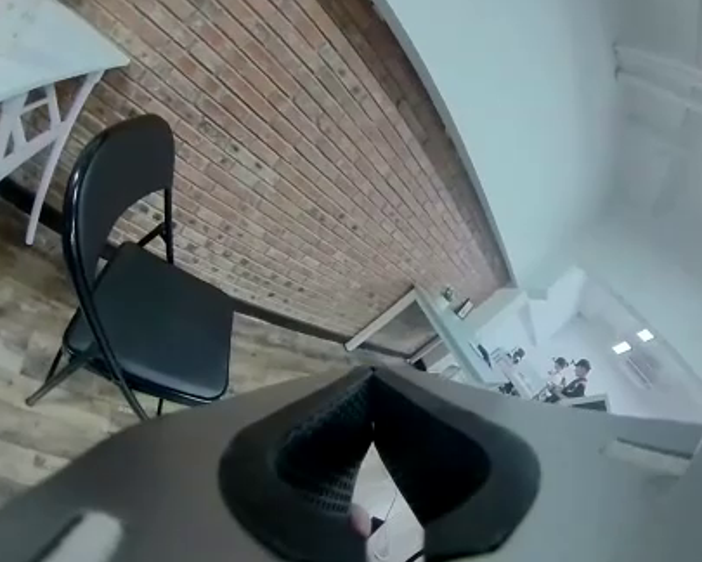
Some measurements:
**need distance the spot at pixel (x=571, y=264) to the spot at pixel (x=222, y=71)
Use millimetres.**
3093 mm

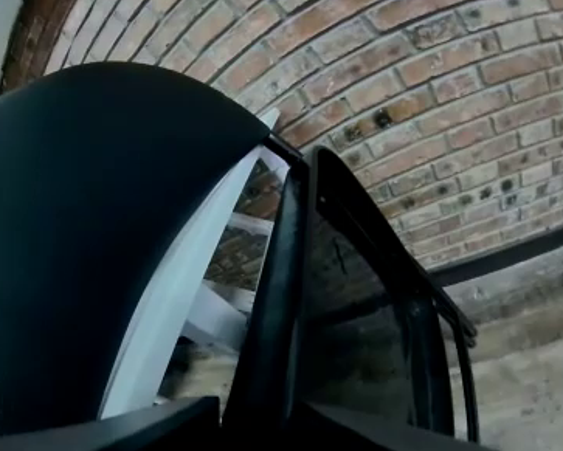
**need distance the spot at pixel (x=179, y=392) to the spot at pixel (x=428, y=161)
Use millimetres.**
1490 mm

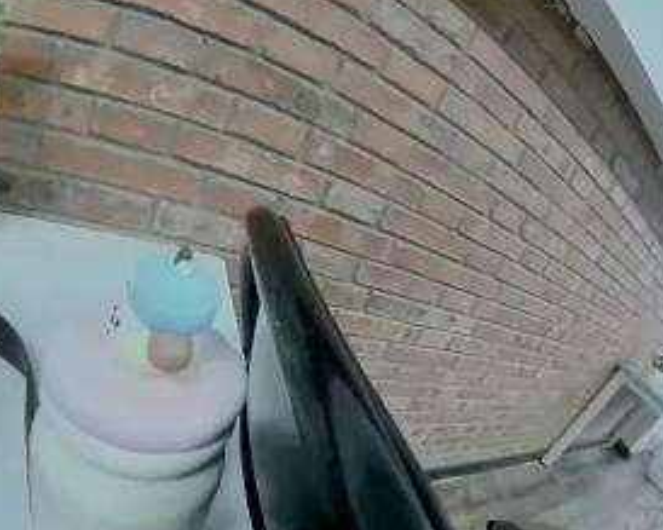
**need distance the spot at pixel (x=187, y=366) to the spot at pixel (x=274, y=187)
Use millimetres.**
521 mm

